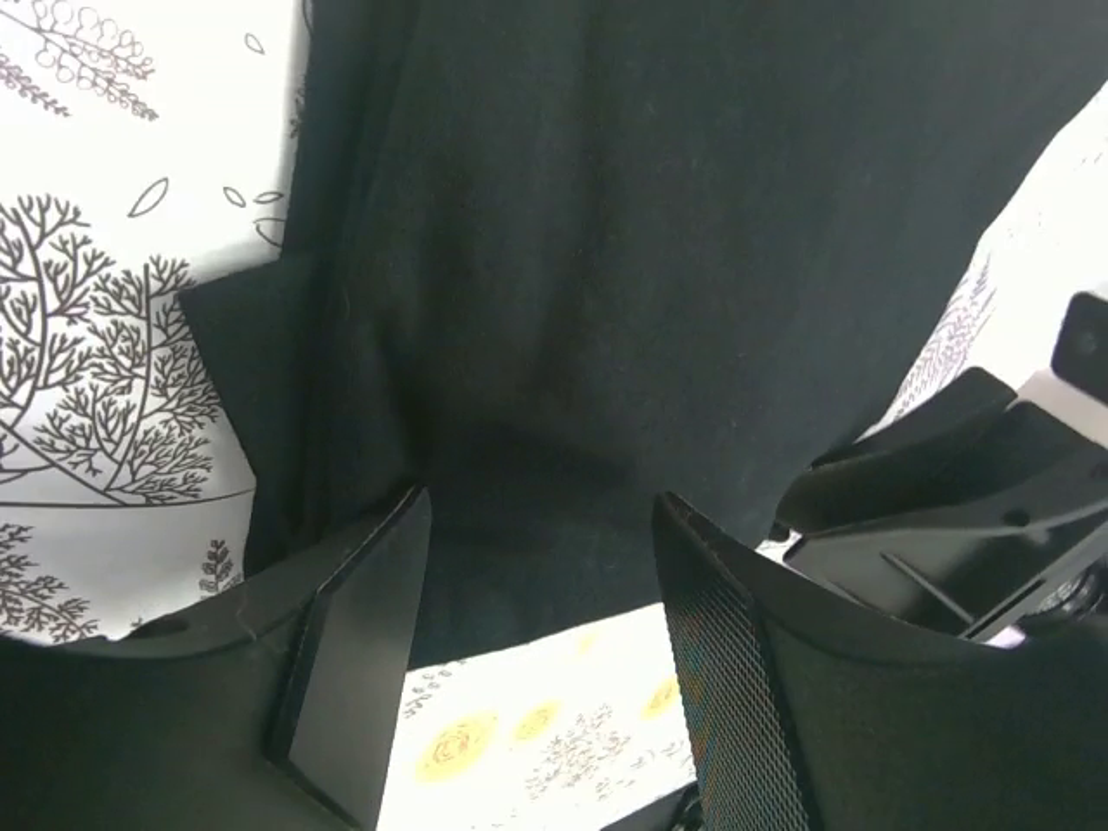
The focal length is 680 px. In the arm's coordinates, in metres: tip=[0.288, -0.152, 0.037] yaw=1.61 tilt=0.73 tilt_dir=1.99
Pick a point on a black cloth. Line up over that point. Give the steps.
Black cloth: at (655, 243)
Where the gripper would land: (492, 468)
Offset right in the picture ~ 0.044 m
Offset up in the picture ~ 0.045 m
Picture right, in the arm's axes = (cos(yaw), sin(yaw)) = (cos(1.61), sin(1.61)) = (-0.039, 0.999)
Picture up, in the arm's axes = (-sin(yaw), cos(yaw)) = (-0.999, -0.039)
Move = offset right * picture right + offset up * picture up = 0.044 * (-0.039, 0.999) + 0.045 * (-0.999, -0.039) = (-0.047, 0.042) m
Goal = tip + move = (0.288, -0.152) + (-0.047, 0.042) = (0.241, -0.110) m
Distance to move = sqrt((-0.047)**2 + 0.042**2) = 0.063 m
Already lined up (within 0.02 m)? 0.063 >= 0.02, so no
